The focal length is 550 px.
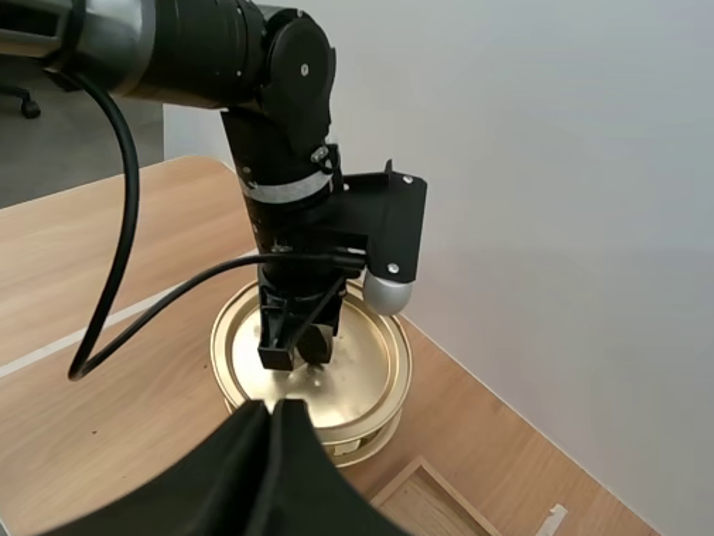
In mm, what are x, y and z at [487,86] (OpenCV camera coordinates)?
(115, -161, 491)

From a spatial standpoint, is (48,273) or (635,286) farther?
(48,273)

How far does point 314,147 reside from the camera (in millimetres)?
321

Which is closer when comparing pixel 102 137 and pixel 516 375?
pixel 516 375

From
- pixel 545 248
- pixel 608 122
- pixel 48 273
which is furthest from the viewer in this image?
pixel 48 273

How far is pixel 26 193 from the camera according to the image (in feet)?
5.45

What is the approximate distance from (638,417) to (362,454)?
269 mm

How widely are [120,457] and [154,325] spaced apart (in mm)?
151

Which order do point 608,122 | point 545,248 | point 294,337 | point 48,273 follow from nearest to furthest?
point 294,337
point 608,122
point 545,248
point 48,273

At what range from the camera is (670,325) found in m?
0.47

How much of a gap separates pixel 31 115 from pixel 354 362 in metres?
1.97

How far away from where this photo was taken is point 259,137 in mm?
302

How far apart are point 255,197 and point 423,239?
1.008 feet

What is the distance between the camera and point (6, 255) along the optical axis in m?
0.59

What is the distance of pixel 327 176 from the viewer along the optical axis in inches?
13.38

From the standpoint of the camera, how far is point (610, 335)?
506 mm

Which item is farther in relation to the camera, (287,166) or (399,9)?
(399,9)

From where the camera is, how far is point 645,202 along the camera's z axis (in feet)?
1.45

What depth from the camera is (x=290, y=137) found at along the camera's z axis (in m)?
0.30

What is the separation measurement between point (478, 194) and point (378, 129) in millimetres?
134

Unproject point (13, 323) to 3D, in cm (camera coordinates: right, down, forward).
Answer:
(-34.6, 5.6, 53.5)

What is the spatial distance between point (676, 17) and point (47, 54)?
390 mm

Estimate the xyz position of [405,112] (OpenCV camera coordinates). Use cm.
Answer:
(4.8, -15.8, 56.0)
